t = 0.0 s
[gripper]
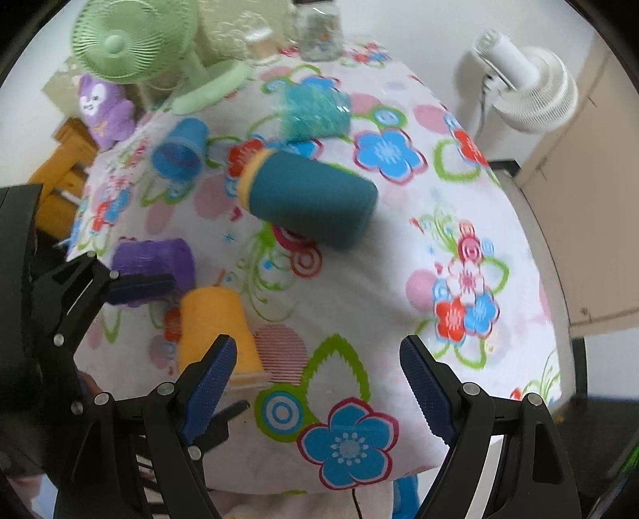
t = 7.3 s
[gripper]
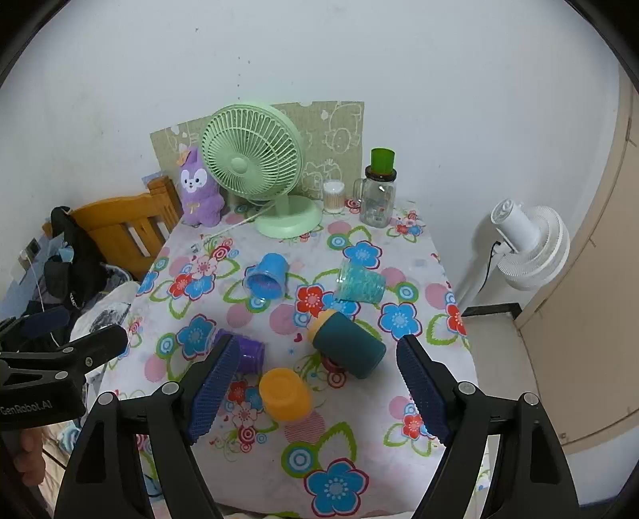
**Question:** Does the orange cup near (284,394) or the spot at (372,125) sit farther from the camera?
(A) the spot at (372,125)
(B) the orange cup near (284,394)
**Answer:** A

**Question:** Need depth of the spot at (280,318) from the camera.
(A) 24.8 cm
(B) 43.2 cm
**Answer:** B

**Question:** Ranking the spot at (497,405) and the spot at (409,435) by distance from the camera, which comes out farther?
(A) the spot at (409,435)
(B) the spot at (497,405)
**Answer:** A

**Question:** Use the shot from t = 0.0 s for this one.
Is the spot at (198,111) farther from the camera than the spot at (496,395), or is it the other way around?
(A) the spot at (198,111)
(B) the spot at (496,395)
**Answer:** A

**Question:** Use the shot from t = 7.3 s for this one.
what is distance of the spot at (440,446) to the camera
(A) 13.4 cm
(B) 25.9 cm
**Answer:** B

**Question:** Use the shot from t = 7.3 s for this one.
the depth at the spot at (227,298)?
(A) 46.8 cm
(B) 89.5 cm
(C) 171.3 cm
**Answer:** A

